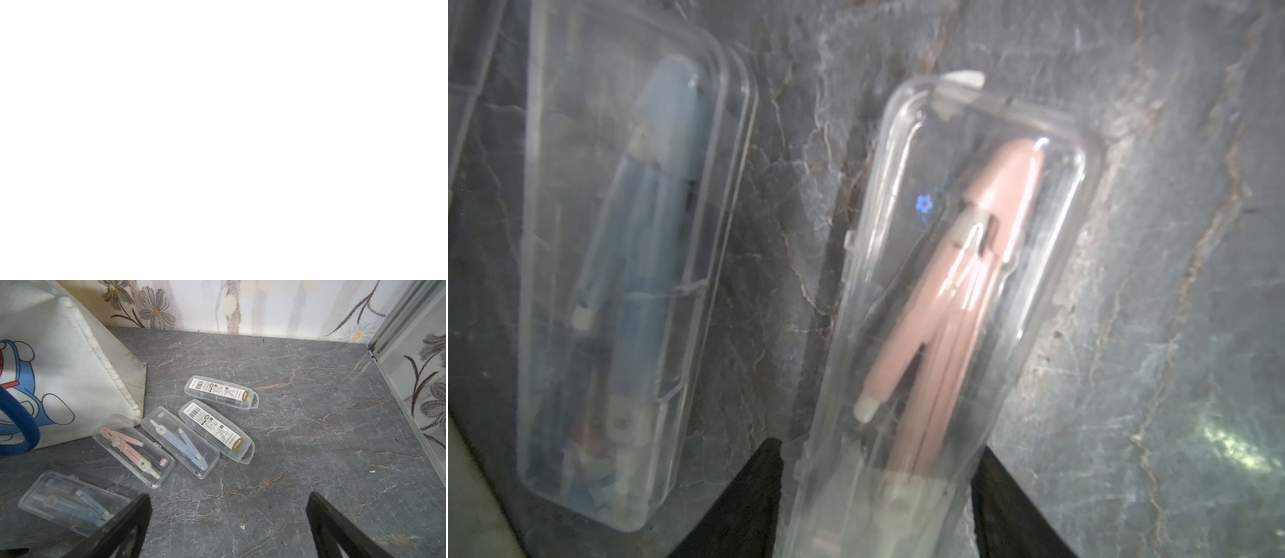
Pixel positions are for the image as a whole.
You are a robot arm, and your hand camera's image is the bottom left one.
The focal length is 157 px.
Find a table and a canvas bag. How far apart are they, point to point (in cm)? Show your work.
Table: at (314, 448), depth: about 25.2 cm
Canvas bag: at (72, 359), depth: about 19.8 cm
Offset across the image: about 35.4 cm
Depth offset = 25.2 - 19.8 = 5.4 cm
Distance = sqrt(offset across the image^2 + depth offset^2) = sqrt(35.4^2 + 5.4^2) = 35.8 cm
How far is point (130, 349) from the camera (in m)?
0.39
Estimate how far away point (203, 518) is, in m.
0.20
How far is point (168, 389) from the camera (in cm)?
32.2
